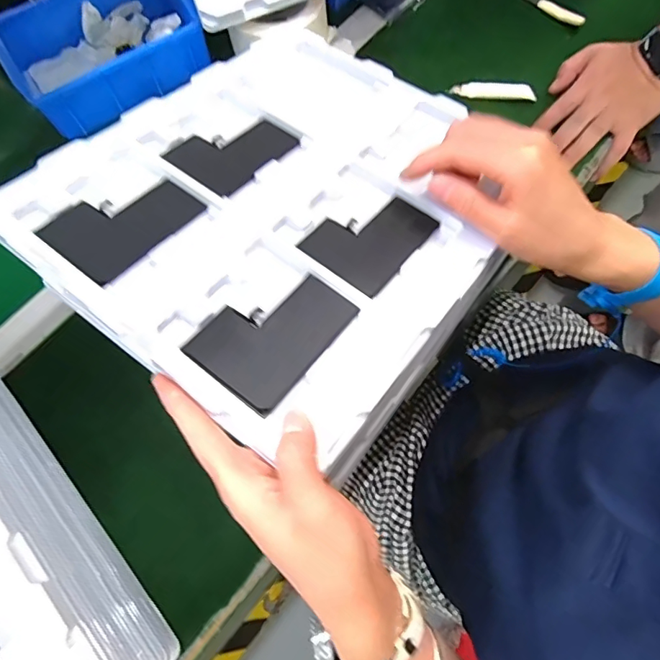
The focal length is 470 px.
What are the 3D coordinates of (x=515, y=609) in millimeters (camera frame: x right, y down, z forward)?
(105, 158, 258)

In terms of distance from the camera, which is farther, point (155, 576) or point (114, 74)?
point (114, 74)

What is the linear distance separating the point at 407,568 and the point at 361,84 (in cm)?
49.6

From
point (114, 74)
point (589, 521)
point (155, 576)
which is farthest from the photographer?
point (114, 74)

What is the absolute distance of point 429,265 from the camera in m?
0.32

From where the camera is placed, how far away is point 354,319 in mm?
299

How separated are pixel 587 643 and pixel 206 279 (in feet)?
0.92

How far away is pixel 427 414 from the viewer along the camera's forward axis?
570mm

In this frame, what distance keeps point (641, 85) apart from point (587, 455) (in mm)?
448

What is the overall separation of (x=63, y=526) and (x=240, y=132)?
330 mm

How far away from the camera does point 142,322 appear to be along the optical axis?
0.28m

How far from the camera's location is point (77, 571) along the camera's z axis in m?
0.33

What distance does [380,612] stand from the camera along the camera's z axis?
0.826 ft

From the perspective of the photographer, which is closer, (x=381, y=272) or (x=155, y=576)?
(x=381, y=272)

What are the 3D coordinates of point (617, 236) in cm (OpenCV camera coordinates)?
(19.4, -6.2, 31.5)

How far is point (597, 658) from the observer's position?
0.21 m

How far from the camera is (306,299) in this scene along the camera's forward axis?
0.31 metres

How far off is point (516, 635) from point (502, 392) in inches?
9.79

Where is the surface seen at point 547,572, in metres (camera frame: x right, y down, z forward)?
(0.117, 0.130, 0.247)

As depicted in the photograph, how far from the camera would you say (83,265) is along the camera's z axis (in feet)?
1.00

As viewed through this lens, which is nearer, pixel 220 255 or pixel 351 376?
pixel 351 376

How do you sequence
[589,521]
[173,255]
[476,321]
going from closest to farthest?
[589,521] < [173,255] < [476,321]

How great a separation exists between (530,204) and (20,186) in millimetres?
329
